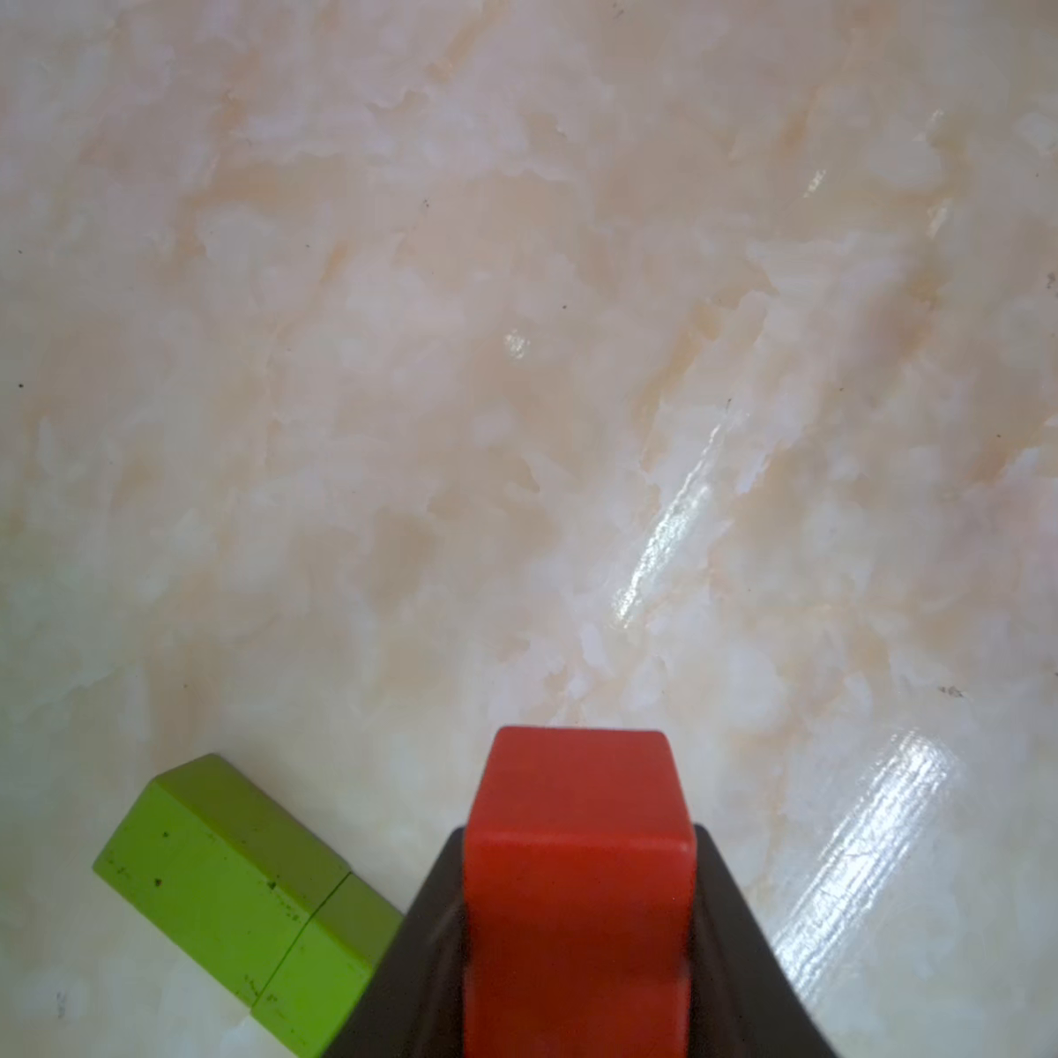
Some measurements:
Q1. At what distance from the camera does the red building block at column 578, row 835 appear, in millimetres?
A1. Around 74 mm.

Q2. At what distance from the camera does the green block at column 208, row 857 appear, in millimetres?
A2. Around 170 mm.

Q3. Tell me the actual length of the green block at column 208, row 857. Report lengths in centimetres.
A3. Around 5.9 cm, longest side.

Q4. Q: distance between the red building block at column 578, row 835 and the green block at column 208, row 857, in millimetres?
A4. My estimate is 153 mm.

